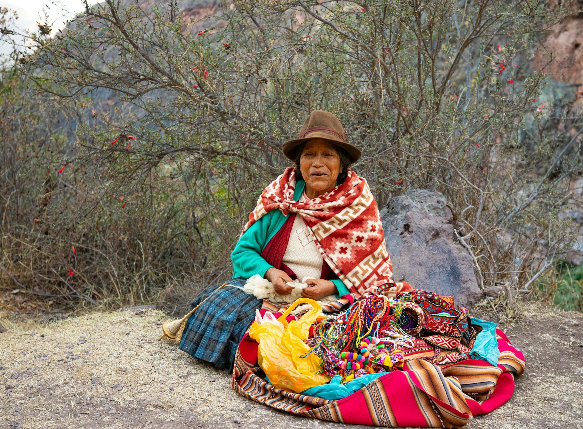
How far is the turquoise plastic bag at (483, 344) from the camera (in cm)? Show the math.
Edges: (470, 317), (496, 365)
Physical span ≈ 32.3 cm
Span in pixels = √((496 − 470)² + (365 − 317)²) = 55 px
Focal length ≈ 530 px
Distance = focal length × physical span ÷ span in pixels = 530 × 32.3 ÷ 55 = 311.3 cm
